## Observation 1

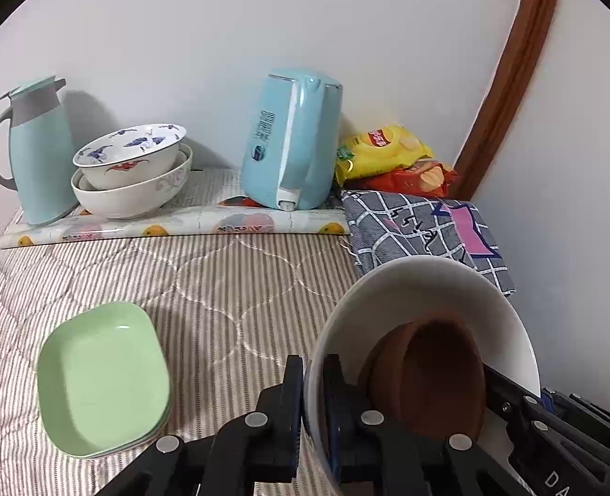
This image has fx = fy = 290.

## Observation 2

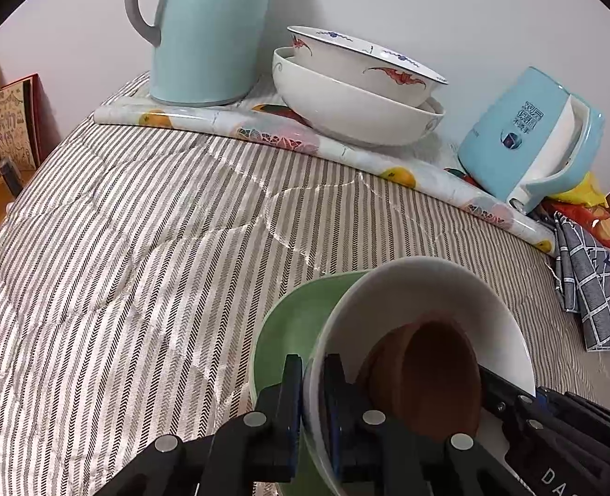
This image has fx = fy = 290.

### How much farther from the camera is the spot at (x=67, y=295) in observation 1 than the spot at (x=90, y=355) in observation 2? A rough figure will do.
6 inches

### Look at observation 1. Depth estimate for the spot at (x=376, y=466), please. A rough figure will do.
2 inches

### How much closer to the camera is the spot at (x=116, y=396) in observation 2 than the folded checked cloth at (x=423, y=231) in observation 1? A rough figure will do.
11 inches

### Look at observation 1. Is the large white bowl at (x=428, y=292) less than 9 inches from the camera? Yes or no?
yes

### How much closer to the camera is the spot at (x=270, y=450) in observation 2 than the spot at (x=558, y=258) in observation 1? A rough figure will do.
10 inches

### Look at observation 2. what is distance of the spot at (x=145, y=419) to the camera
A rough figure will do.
4 inches

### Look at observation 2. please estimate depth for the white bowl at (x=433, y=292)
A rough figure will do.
5 inches

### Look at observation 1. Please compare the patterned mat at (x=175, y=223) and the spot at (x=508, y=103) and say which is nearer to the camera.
the patterned mat at (x=175, y=223)

